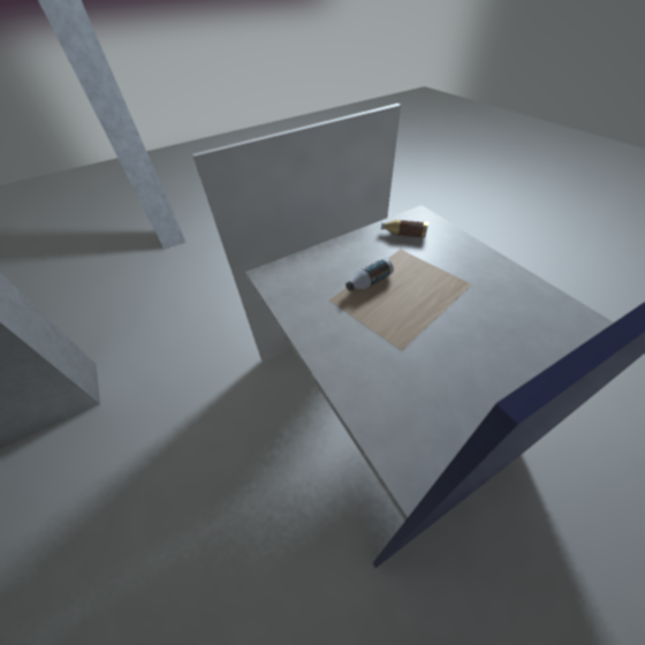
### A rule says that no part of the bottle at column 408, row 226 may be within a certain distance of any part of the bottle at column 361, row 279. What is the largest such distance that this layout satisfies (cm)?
20 centimeters.

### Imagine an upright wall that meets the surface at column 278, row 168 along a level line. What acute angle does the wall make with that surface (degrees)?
0°.

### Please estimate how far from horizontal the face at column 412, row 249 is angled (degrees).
1°.

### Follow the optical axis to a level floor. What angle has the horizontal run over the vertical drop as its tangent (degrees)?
41°.

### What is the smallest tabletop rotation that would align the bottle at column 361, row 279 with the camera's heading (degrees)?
58°.

